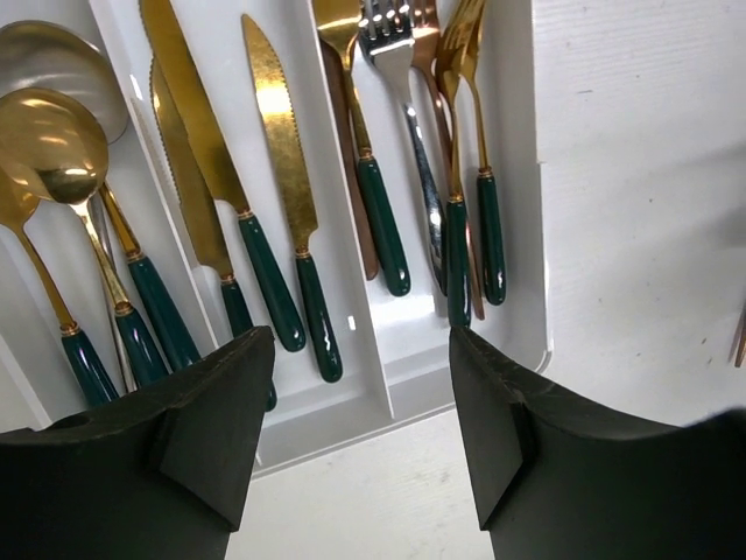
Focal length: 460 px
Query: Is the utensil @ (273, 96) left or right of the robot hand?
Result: Left, judging by the image.
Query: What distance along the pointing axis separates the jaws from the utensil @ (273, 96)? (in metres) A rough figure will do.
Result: About 0.13 metres, forward only.
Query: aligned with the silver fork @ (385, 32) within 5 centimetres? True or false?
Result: True.
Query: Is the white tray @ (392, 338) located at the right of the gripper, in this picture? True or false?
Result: True.
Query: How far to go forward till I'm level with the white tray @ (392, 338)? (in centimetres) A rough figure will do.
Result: Close to 7 centimetres.
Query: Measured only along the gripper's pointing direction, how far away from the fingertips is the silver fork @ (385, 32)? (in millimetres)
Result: 153 millimetres or so.
